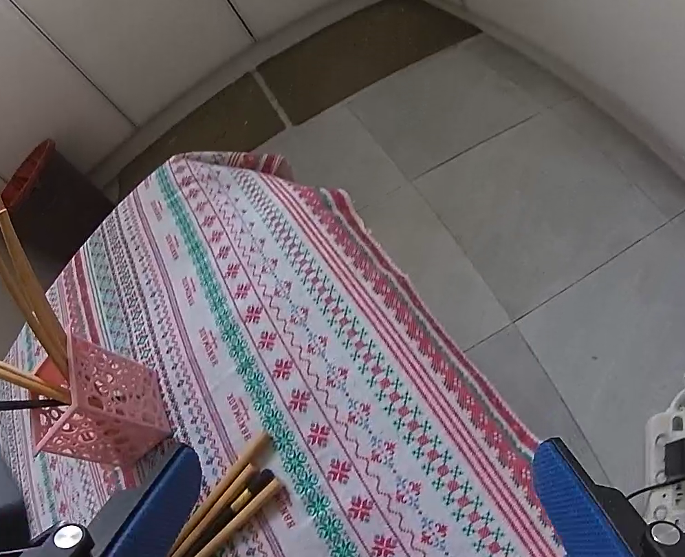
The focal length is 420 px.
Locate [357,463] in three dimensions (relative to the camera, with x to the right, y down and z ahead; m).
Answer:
(0.008, 0.115, 0.246)

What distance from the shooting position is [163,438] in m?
0.312

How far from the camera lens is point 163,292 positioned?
0.397 metres

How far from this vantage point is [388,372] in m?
0.266

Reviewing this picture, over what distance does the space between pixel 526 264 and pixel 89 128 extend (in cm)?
112.3

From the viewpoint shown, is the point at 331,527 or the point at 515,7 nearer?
the point at 331,527

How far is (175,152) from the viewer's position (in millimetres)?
1039

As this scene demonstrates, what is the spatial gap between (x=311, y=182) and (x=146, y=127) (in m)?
0.638

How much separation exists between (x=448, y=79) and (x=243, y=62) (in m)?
0.592

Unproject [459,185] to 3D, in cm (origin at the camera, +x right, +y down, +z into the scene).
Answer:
(18.0, -14.8, 63.7)

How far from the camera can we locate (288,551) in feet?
0.766

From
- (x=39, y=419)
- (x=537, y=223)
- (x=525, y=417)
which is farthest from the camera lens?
(x=537, y=223)

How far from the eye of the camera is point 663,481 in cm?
32.0

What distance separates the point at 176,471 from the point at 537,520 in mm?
199

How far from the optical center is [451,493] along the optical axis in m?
0.214

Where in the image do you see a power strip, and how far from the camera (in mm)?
(658, 440), 345 mm

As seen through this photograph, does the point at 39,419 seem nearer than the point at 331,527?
No

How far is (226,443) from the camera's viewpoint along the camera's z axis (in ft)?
0.948
